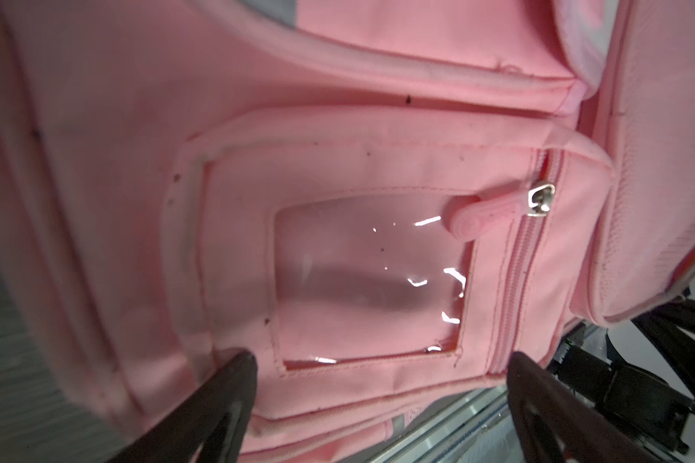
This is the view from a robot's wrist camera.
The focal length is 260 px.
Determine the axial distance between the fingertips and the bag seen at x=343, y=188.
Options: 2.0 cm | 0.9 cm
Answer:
2.0 cm
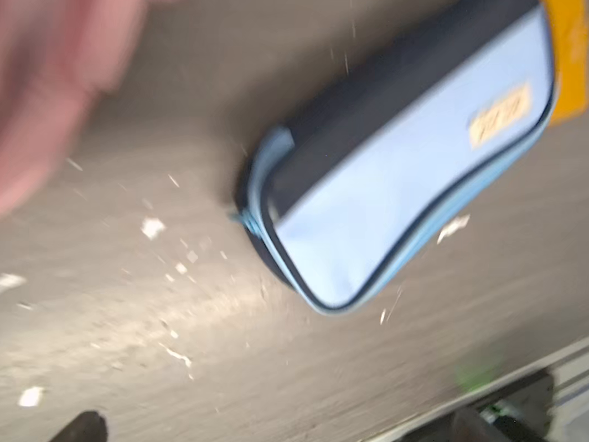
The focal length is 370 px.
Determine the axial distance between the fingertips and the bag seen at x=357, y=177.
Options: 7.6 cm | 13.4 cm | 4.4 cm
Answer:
13.4 cm
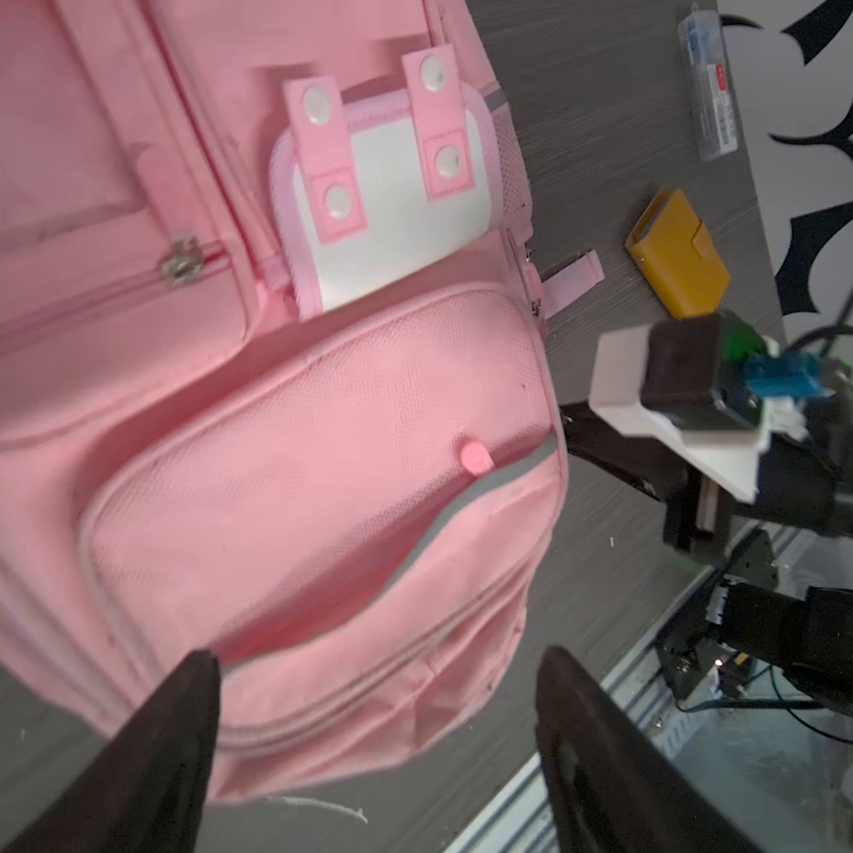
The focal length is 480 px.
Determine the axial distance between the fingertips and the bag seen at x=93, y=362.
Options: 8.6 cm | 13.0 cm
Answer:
8.6 cm
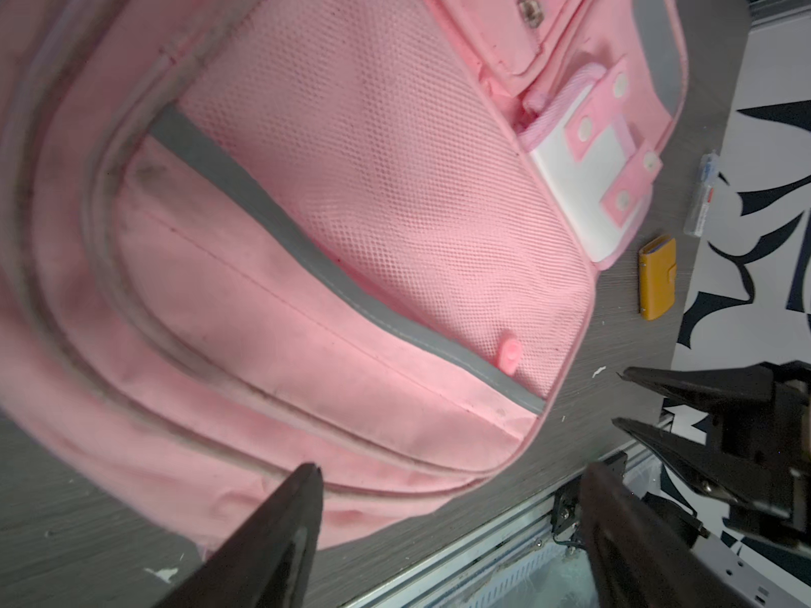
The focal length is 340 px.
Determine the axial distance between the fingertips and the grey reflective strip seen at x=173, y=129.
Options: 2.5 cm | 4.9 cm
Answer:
4.9 cm
